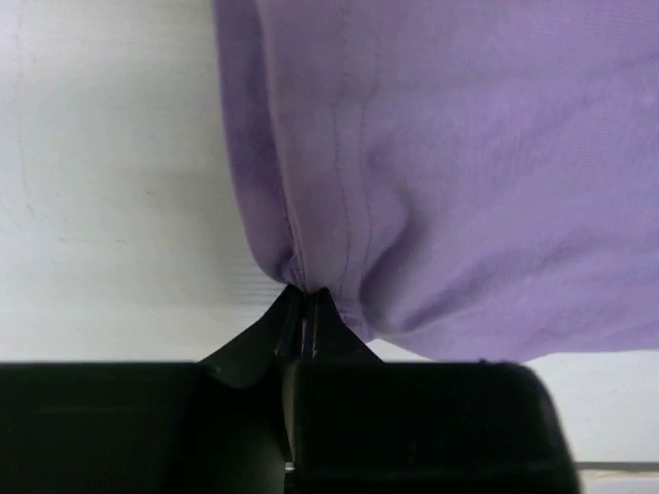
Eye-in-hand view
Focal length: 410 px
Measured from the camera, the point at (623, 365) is 20.0 centimeters away.
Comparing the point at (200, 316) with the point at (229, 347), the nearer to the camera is the point at (229, 347).
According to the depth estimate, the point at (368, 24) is 8.9 centimeters from the camera.
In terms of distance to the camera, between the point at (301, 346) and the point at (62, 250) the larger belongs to the point at (62, 250).
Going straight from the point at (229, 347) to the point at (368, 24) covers 7.8 centimeters.
